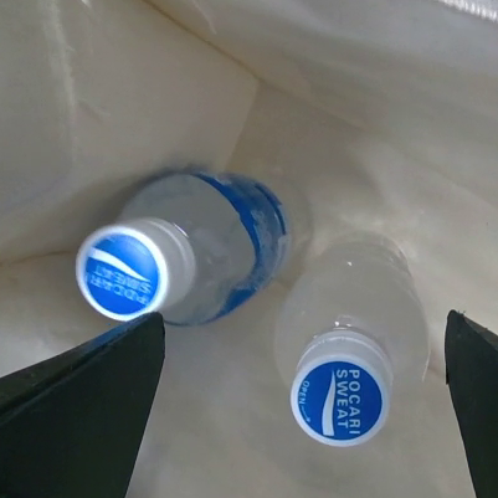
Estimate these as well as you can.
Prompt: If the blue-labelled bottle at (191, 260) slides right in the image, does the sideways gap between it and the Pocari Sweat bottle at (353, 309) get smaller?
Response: Yes.

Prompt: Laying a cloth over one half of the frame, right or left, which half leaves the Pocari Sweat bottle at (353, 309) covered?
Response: Right.

